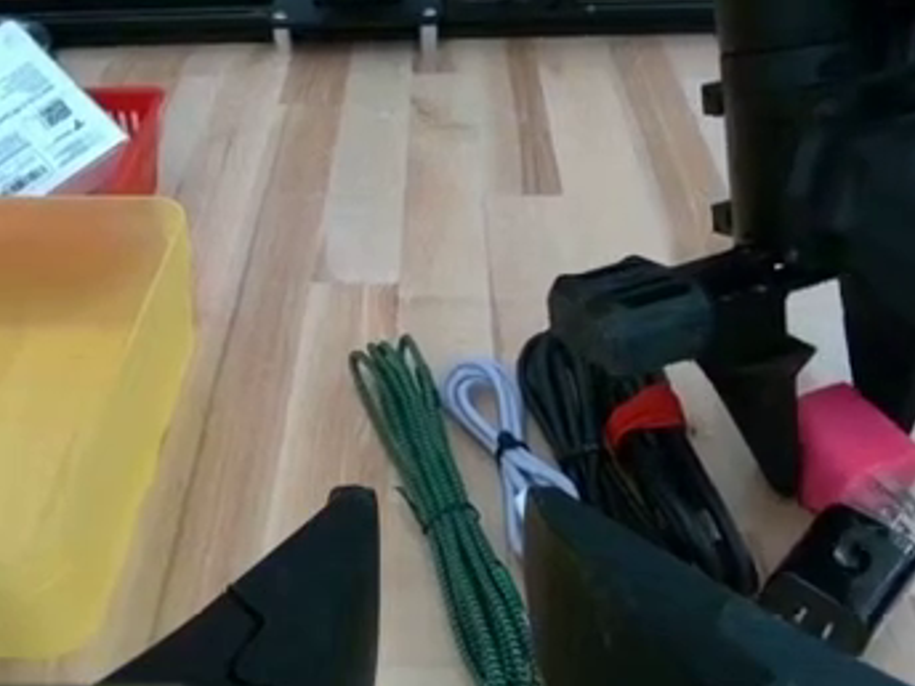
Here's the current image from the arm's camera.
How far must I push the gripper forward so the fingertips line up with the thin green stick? 0.173 m
